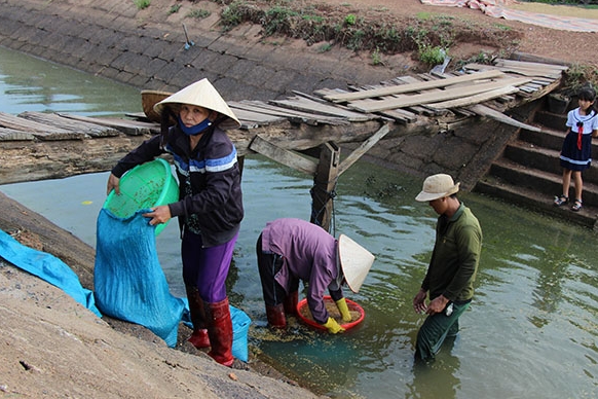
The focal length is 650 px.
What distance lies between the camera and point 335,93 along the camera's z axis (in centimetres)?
788

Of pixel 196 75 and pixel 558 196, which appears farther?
pixel 196 75

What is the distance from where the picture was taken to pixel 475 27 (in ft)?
41.1

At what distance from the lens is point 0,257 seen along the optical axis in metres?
4.21

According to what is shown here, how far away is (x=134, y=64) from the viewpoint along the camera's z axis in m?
16.8

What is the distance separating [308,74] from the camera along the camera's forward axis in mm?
13368

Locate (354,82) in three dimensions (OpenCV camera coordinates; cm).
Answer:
(109, -227, 1255)

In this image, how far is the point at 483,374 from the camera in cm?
530

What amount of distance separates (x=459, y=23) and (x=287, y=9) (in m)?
4.34

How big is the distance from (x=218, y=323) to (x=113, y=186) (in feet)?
3.78

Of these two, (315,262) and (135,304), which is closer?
(135,304)

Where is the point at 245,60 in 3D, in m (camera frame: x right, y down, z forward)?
(-1.24, -3.21, 14.92)

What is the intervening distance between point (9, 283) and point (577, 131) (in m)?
7.52

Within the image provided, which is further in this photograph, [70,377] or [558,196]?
[558,196]

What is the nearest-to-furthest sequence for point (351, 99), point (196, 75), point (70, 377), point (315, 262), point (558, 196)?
point (70, 377) → point (315, 262) → point (351, 99) → point (558, 196) → point (196, 75)

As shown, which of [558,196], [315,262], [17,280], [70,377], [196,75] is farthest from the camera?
[196,75]

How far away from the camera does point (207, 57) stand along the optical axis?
1564cm

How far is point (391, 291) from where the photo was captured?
660cm

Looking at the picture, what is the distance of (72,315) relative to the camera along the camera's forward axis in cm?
365

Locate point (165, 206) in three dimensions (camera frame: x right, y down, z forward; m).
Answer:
(-0.79, 0.04, 3.86)

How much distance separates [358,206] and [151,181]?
5.00m

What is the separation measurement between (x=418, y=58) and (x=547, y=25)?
11.9 ft

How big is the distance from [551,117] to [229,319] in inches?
306
